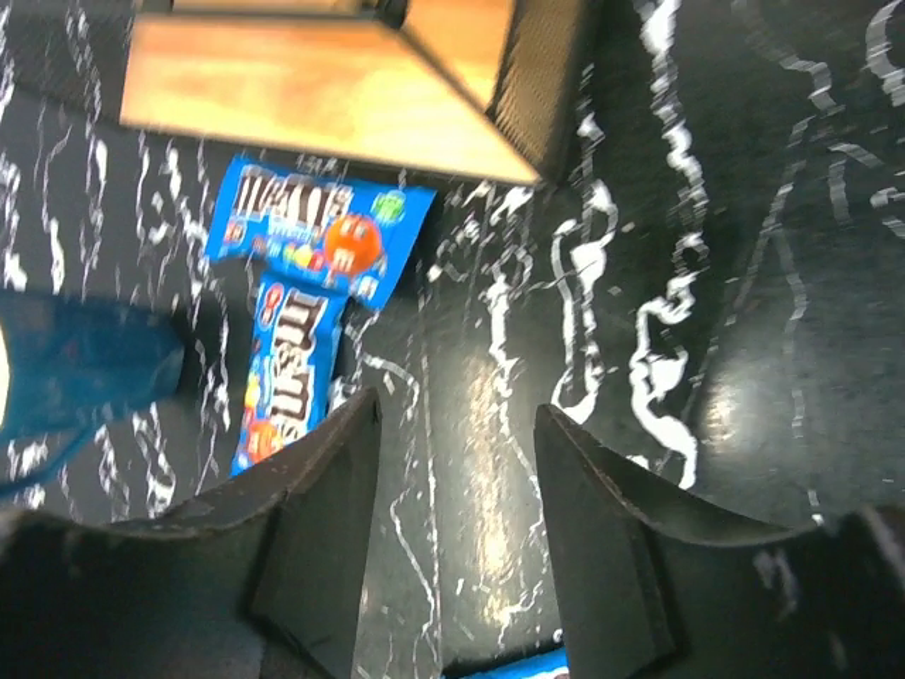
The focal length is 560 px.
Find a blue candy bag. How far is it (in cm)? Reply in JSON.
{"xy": [337, 236], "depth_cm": 28.7}
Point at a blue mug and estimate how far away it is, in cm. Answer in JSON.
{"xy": [82, 364], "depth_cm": 28.4}
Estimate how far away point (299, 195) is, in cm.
29.6
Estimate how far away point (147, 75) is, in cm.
34.4
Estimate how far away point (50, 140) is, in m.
0.406
